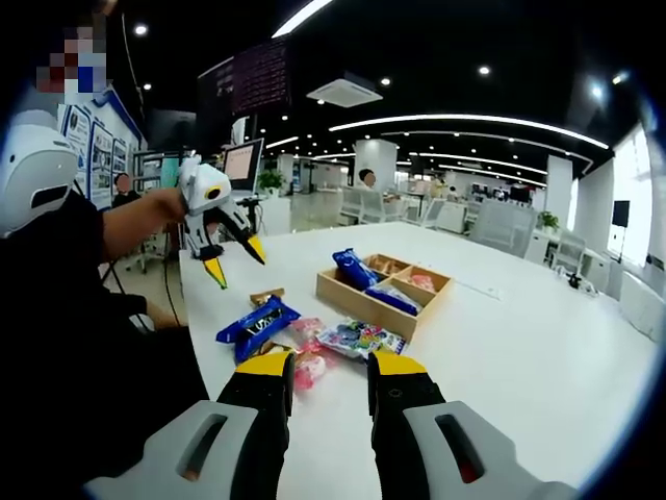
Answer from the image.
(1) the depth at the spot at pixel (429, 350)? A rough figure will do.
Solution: From the lens, the spot at pixel (429, 350) is about 27 cm away.
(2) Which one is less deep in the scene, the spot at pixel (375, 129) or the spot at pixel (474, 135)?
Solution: In the depth comparison of the spot at pixel (375, 129) and the spot at pixel (474, 135), the closer one is the spot at pixel (474, 135).
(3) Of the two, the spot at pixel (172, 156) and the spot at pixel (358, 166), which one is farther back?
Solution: Comparing the spot at pixel (172, 156) with the spot at pixel (358, 166), the object at greater depth is the spot at pixel (358, 166).
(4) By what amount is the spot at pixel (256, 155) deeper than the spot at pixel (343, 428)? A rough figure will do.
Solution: Depth-wise, the spot at pixel (256, 155) exceeds the spot at pixel (343, 428) by 63 cm.
